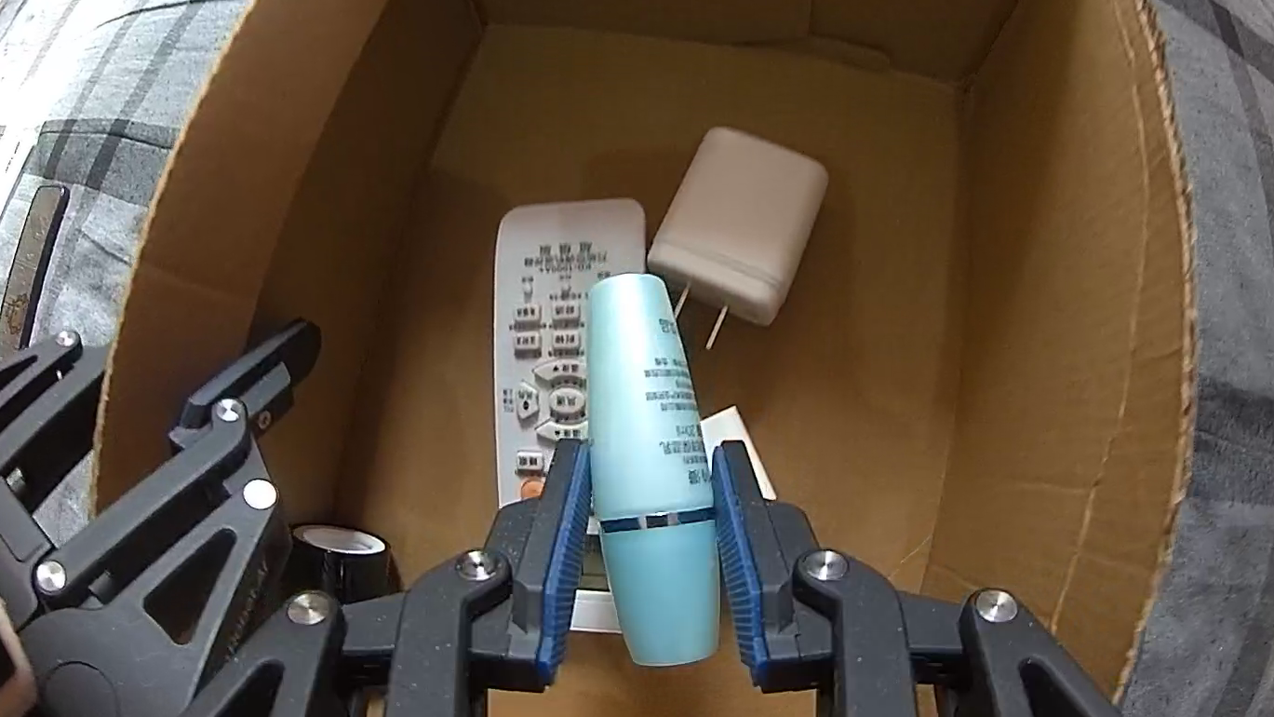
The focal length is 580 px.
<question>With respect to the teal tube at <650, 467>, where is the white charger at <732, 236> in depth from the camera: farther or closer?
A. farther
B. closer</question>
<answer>A</answer>
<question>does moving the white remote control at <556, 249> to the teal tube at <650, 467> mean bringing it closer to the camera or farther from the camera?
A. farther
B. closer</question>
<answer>B</answer>
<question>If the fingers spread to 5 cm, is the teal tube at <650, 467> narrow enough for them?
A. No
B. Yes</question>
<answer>B</answer>
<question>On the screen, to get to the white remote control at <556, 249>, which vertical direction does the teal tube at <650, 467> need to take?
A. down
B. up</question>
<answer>B</answer>
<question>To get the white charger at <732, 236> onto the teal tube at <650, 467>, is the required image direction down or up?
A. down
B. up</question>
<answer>A</answer>
